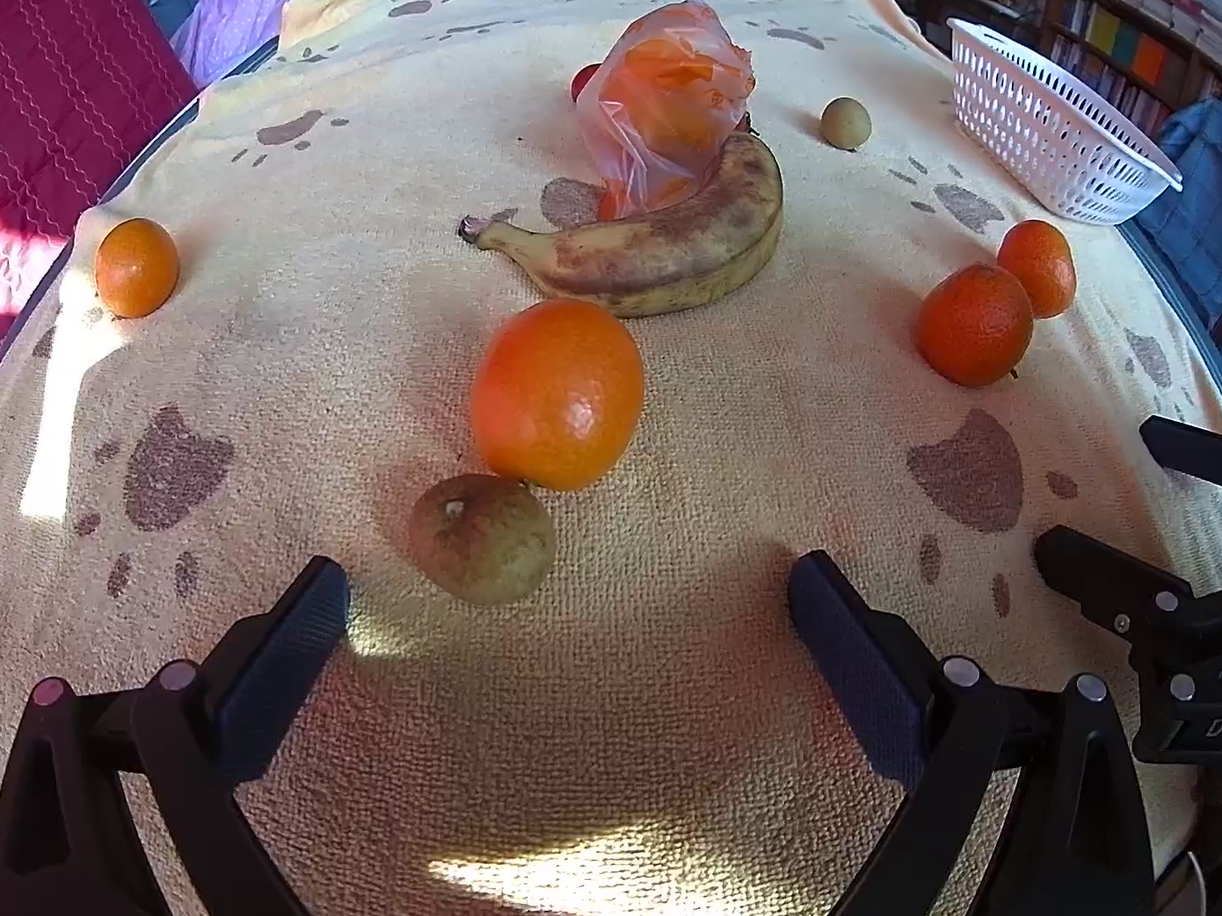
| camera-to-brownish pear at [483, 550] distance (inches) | 4 |
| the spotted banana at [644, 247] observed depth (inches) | 6 |
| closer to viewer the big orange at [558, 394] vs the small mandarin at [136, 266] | big orange |
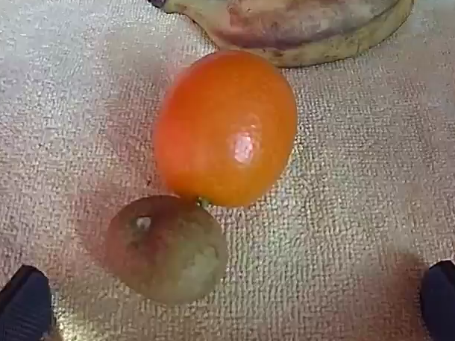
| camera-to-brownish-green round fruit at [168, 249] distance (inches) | 4 |
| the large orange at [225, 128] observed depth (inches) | 4 |
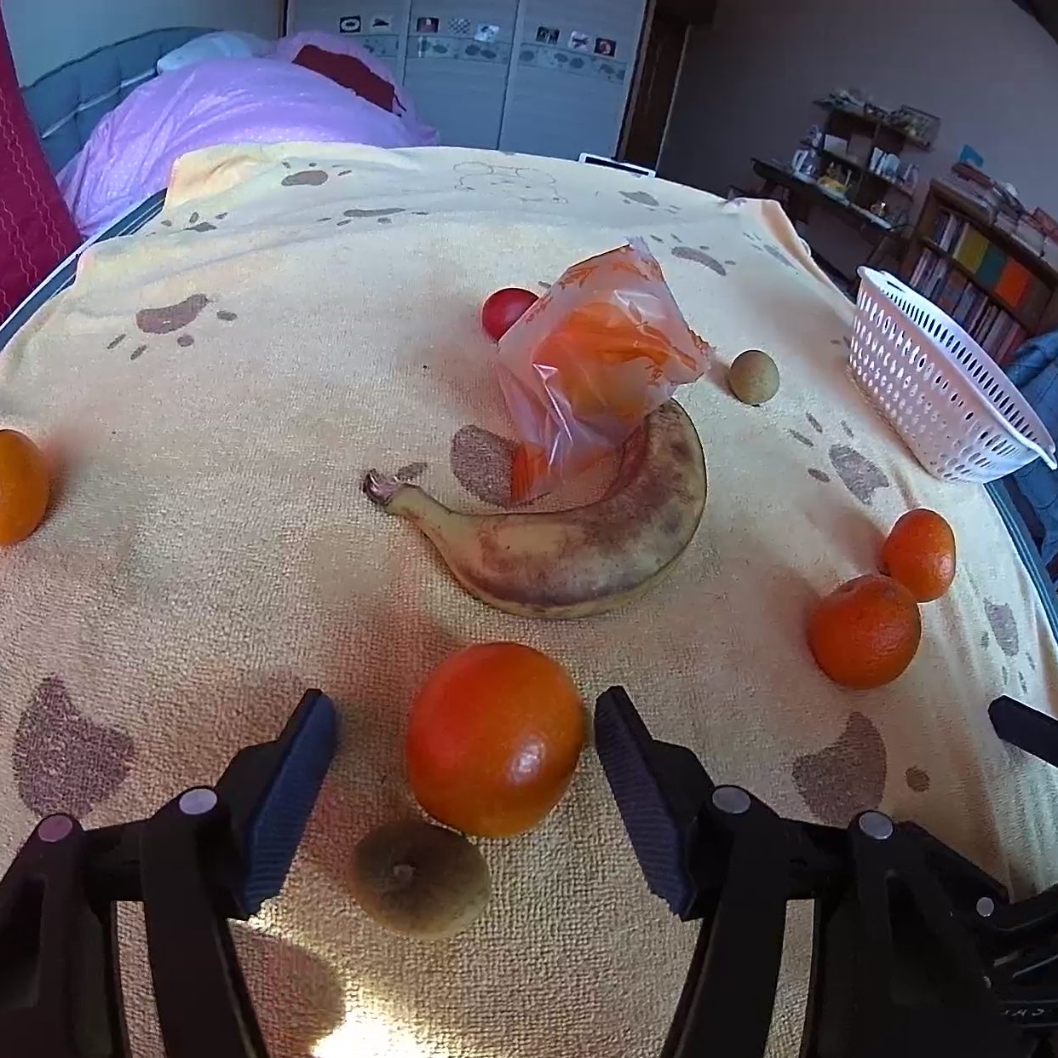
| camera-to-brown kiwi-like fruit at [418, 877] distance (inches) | 3 |
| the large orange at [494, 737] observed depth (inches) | 4 |
